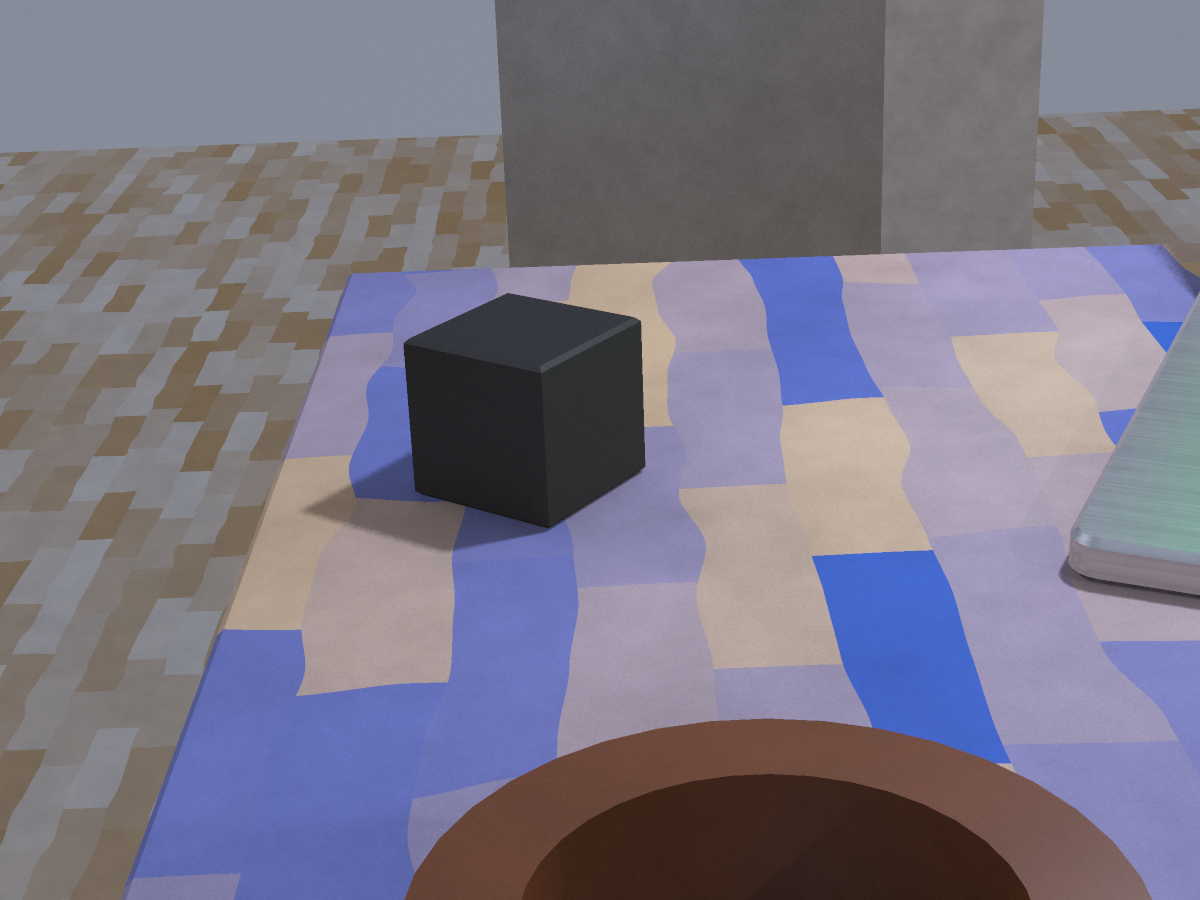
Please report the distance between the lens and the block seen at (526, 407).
Approximately 514 mm
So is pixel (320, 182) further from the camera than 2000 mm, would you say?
Yep
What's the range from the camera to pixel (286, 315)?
Approximately 3601 mm
